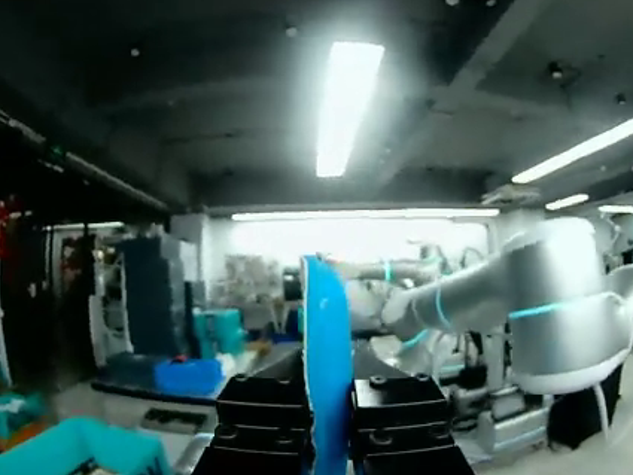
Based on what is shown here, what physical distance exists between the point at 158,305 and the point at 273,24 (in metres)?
2.176

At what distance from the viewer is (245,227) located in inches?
198.51

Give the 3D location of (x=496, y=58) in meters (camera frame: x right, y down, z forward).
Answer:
(1.309, -1.322, 1.765)

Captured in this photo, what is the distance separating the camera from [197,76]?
2576 mm

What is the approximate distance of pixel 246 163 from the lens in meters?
4.466

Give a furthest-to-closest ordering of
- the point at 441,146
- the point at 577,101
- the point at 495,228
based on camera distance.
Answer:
the point at 495,228 → the point at 441,146 → the point at 577,101

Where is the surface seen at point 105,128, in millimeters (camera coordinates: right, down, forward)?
(-2593, -1312, 3042)

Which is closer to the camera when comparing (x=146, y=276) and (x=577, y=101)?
(x=146, y=276)

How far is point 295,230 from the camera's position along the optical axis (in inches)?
197.75

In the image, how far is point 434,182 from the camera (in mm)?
4921

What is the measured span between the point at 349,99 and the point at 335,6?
747mm

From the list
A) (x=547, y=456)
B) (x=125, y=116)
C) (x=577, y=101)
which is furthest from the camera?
(x=125, y=116)

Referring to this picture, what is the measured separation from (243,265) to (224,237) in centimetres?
59.1

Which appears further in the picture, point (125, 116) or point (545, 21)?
point (125, 116)

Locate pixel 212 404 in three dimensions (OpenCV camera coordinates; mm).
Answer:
(-483, 758, 1239)

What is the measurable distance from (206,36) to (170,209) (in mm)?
3295

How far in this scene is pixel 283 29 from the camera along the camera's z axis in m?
2.077

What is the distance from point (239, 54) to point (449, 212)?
405.8 cm

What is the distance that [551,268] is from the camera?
9.10 inches

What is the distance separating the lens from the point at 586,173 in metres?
3.843

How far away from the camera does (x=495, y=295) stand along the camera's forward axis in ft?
0.964

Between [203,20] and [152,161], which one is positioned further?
[152,161]

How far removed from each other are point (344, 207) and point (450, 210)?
1784 millimetres
